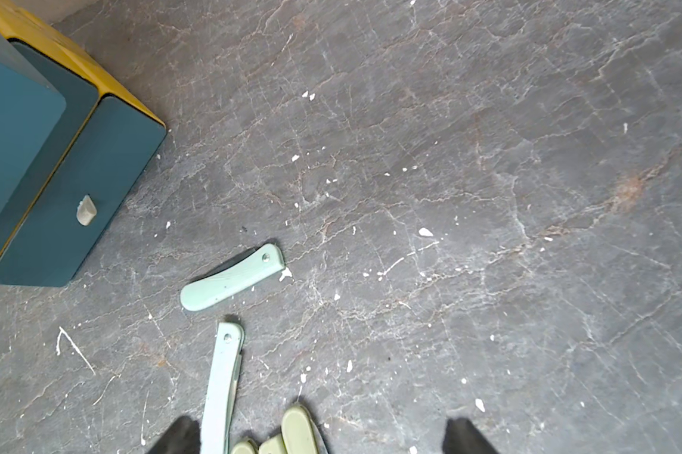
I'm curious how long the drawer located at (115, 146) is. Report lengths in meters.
0.18 meters.
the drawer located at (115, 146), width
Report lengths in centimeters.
Close to 6 centimeters.
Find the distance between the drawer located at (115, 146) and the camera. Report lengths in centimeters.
Maybe 36 centimeters.
